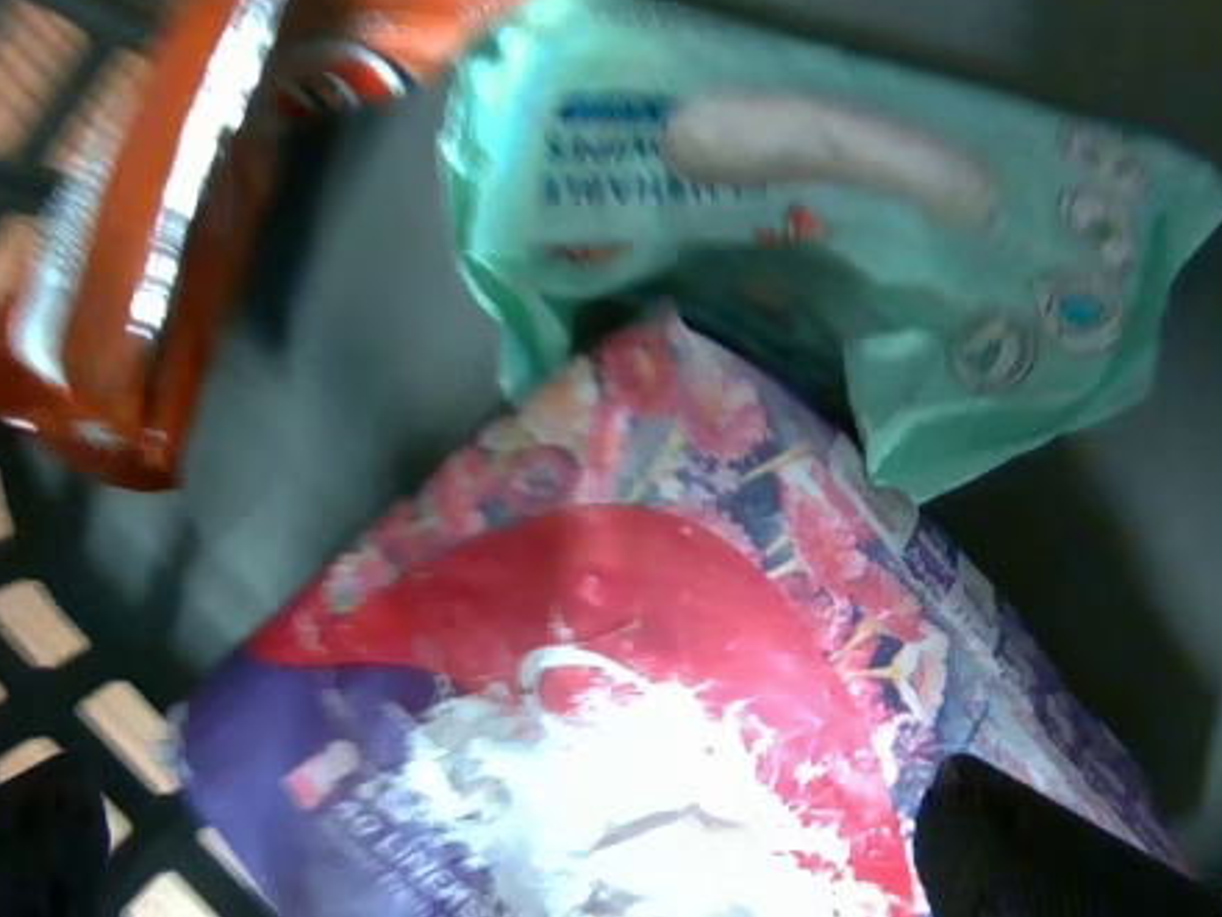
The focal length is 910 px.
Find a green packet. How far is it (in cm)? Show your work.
Position in the image: (923, 237)
Opposite edges: (442, 160), (1155, 343)
Size in pixels = sqrt((1155 - 442)^2 + (343 - 160)^2) = 736 px
True size: about 11.0 cm
Depth = focal length * true size / size in pixels = 910 * 11.0 / 736 = 13.6 cm
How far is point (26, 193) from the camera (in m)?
0.150
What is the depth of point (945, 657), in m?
0.121
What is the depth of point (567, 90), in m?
0.138
